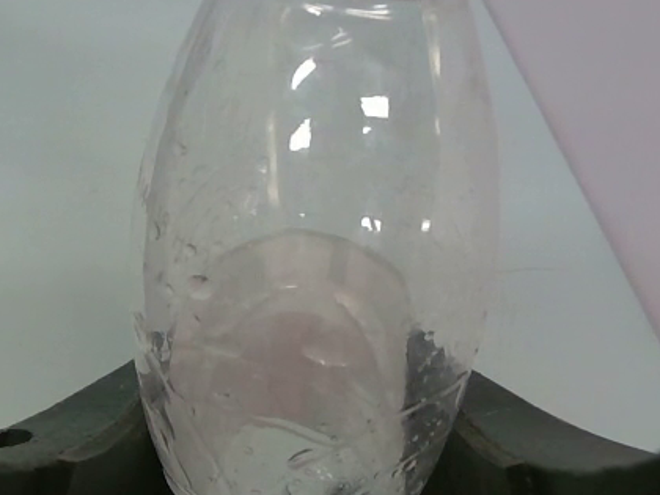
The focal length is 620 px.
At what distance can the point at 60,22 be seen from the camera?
386 millimetres

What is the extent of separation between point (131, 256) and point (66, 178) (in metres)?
0.057

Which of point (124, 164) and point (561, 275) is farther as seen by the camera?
point (561, 275)

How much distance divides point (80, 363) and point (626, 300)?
0.515 metres

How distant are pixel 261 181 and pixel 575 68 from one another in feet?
1.574

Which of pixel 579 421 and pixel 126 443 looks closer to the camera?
pixel 126 443

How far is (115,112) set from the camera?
37.5 cm

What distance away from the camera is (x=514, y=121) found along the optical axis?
659 millimetres

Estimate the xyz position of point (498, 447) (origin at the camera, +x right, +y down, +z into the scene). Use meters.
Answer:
(0.020, 0.024, 0.073)

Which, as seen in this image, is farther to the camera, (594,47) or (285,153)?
(594,47)

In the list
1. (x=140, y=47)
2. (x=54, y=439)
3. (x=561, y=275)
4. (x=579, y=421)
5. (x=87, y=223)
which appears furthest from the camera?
(x=561, y=275)

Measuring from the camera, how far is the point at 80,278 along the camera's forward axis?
31.3cm

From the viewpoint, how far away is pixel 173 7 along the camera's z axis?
0.451 meters

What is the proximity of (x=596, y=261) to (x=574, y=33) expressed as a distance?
0.252 metres

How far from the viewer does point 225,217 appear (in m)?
0.334

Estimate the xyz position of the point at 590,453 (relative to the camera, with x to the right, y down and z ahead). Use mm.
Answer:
(29, 23, 69)

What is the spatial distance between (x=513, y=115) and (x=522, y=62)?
101 mm

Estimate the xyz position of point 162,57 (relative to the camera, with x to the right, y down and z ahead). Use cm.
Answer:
(-11.6, -13.1, 42.0)

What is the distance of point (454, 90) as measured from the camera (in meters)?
0.592

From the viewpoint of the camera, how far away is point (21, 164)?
0.324 meters

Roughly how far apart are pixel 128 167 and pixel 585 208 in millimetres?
484

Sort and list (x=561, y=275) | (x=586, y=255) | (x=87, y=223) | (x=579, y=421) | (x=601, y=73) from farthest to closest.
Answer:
(x=601, y=73) > (x=586, y=255) > (x=561, y=275) > (x=579, y=421) > (x=87, y=223)

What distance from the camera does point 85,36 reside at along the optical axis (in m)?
0.392
